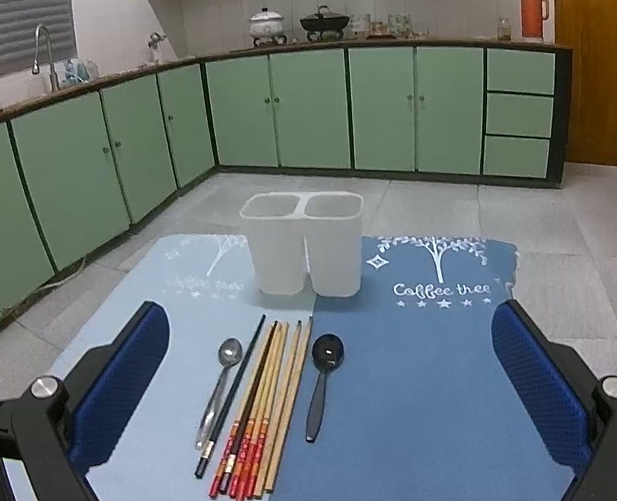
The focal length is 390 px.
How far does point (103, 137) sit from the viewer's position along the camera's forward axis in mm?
1578

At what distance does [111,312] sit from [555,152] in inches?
81.35

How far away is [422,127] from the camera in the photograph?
1932 millimetres

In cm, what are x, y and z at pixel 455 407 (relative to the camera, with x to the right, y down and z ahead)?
(14.0, 15.9, 34.6)

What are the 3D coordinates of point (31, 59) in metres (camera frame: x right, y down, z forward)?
(-1.534, -0.960, 1.542)

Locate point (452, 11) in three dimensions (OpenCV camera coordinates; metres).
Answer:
(0.880, -1.449, 1.959)

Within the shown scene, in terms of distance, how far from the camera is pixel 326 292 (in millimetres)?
521

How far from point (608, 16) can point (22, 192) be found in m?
3.264

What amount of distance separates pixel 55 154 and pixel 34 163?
0.115 metres

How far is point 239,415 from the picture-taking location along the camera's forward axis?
1.196ft

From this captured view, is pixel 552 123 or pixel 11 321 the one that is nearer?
pixel 11 321

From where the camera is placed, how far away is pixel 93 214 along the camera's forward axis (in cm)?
160.1

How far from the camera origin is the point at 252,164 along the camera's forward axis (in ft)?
8.002

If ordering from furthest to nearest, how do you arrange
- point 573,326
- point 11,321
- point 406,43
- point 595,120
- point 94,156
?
point 595,120
point 406,43
point 94,156
point 11,321
point 573,326

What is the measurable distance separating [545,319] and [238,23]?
2655mm

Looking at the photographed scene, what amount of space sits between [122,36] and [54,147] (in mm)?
1242

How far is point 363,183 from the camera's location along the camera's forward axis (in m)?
2.153

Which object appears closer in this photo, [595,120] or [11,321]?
[11,321]

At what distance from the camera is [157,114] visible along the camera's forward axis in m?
1.903

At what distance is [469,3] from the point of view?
1.892 meters

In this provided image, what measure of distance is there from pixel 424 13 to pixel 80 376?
2.567 meters

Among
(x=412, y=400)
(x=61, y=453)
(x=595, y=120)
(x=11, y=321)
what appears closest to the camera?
(x=61, y=453)

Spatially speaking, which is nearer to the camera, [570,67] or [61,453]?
[61,453]
